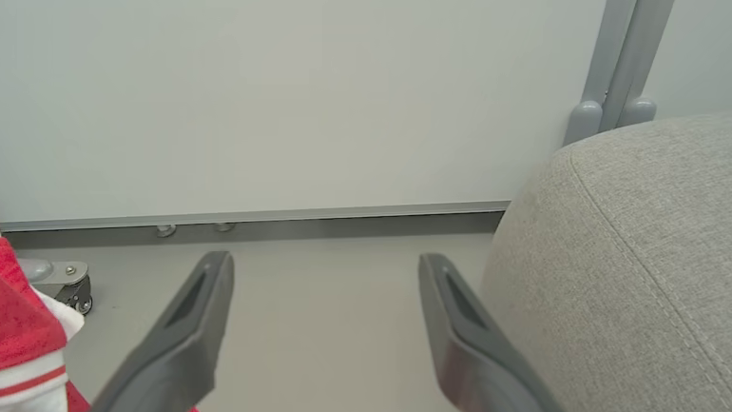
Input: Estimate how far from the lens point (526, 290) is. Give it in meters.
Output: approx. 0.361 meters
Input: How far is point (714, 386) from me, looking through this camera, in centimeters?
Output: approx. 22.4 centimeters
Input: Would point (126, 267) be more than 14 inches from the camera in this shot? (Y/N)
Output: Y
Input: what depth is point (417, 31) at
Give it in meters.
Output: approx. 0.582 meters
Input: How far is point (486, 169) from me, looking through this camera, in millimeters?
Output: approx. 704 millimeters
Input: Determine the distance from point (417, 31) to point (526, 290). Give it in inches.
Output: approx. 14.0 inches
